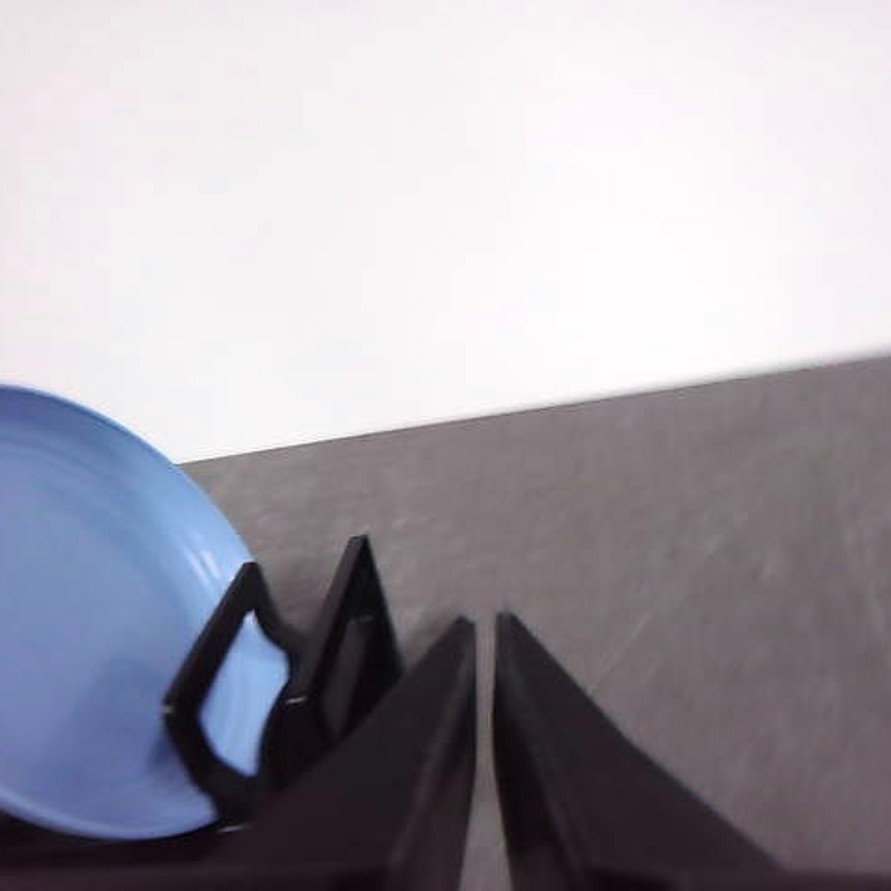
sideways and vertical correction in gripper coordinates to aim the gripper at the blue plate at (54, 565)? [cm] You'd move 18.0 cm left and 10.5 cm down.
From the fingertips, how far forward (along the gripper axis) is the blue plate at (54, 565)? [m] The blue plate at (54, 565) is 0.209 m ahead.
